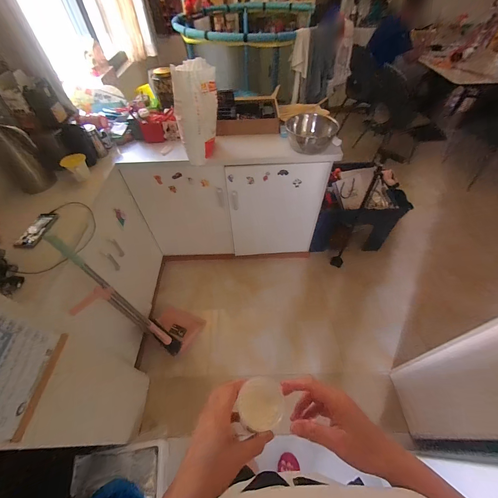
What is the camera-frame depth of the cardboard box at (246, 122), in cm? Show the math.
Edge pixels: (217, 121), (281, 121)
Actual span across the line of sight ~ 35.5 cm
Span in pixels = 281 - 217 = 64 px
Focal length ~ 240 px
Depth = focal length * actual span / span in pixels = 240 * 35.5 / 64 = 133.1 cm
